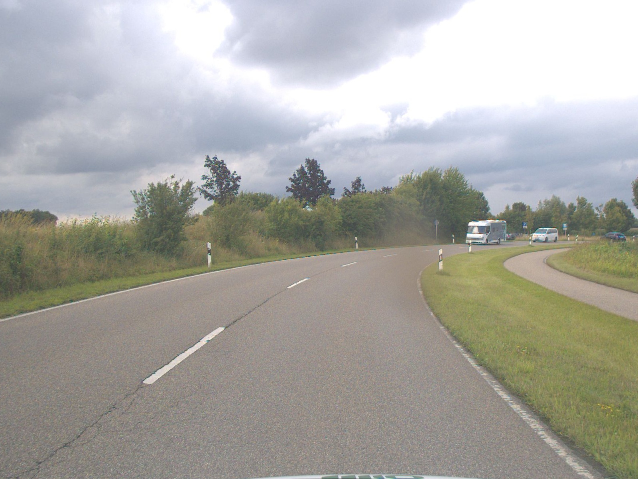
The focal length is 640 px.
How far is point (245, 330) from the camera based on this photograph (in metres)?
10.3

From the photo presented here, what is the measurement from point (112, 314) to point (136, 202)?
18.3 m

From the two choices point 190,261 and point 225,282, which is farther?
point 190,261

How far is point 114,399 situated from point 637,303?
13.5 metres

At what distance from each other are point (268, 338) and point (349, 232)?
45249mm

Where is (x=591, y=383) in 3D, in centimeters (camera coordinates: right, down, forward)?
(280, 141, 654)

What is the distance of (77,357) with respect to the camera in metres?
7.95

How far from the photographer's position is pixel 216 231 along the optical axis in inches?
1425

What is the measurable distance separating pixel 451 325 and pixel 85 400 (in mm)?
6619

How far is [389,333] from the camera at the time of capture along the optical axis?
10093 millimetres

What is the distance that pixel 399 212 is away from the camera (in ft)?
225

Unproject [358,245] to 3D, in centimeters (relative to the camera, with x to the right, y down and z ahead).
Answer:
(317, 44, 5147)

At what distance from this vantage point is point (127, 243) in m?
25.2

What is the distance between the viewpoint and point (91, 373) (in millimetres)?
7026

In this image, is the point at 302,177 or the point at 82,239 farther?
the point at 302,177

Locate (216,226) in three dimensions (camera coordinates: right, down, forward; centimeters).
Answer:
(-575, -67, 3626)

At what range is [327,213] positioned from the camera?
51.1 m

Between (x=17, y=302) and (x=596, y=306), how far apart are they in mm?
12802

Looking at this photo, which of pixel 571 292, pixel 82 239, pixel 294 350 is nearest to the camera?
pixel 294 350

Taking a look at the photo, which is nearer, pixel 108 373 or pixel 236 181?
pixel 108 373

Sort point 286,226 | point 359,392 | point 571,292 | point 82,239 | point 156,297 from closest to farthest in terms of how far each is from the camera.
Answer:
point 359,392 → point 156,297 → point 571,292 → point 82,239 → point 286,226

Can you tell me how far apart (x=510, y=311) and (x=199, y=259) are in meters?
19.3

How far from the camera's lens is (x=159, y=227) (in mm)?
29001
